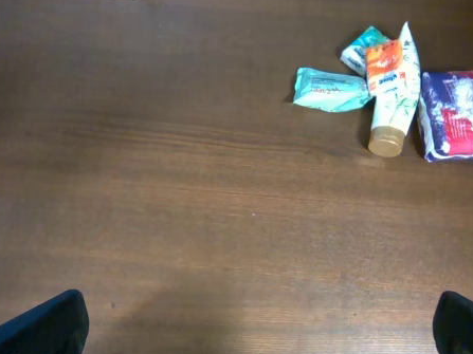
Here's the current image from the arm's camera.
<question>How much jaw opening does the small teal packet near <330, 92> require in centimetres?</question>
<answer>around 5.7 centimetres</answer>
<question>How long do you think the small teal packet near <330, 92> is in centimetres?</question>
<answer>around 11.6 centimetres</answer>
